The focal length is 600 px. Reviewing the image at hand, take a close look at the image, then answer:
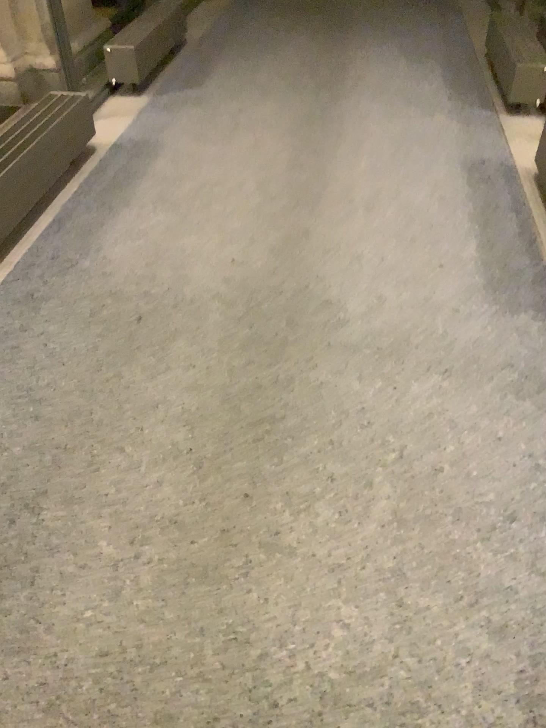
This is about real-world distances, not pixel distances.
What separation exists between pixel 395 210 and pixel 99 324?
4.83 feet

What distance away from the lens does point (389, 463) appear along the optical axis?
1.71 meters

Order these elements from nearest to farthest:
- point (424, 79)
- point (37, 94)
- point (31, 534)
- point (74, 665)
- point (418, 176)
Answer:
point (74, 665) → point (31, 534) → point (418, 176) → point (37, 94) → point (424, 79)

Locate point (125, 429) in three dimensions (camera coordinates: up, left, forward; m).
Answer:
(-0.22, 0.44, 1.80)

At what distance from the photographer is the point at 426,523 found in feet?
5.12

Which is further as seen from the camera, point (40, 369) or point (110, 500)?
point (40, 369)

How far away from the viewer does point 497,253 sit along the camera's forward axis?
254 centimetres

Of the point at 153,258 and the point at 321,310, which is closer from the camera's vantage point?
the point at 321,310

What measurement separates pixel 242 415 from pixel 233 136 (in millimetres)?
2170

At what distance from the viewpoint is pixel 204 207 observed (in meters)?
2.82

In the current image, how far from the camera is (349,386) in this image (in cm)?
194

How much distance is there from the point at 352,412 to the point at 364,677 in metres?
0.77

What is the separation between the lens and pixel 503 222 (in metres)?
2.75

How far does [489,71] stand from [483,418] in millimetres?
2958

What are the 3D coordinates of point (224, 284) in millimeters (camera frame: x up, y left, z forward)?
(282, 185, 2365)

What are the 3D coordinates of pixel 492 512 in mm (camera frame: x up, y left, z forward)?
(-410, -580, 1585)

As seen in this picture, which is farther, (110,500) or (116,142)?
(116,142)

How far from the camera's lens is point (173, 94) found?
399 cm

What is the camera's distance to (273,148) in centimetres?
335

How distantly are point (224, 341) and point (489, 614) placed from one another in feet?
3.86

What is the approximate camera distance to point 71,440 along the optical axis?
69.6 inches

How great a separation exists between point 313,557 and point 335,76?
12.3 feet

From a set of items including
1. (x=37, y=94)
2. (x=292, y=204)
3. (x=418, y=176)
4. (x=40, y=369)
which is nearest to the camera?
(x=40, y=369)
